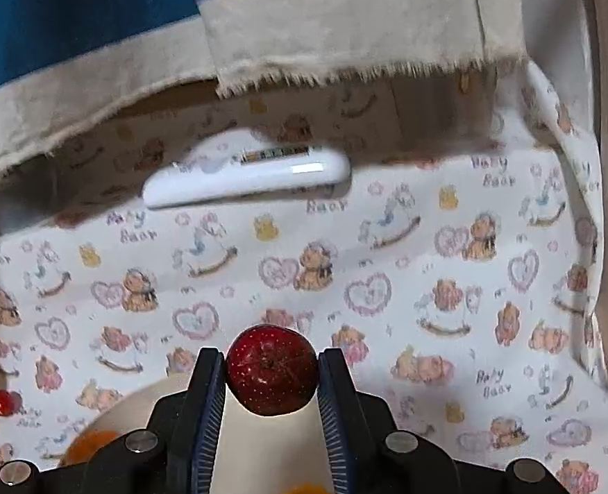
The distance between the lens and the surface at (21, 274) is 11 inches.
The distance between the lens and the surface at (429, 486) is 3 inches.
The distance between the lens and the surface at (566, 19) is 10 inches.
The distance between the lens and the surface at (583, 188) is 11 inches.
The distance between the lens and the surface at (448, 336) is 12 inches.
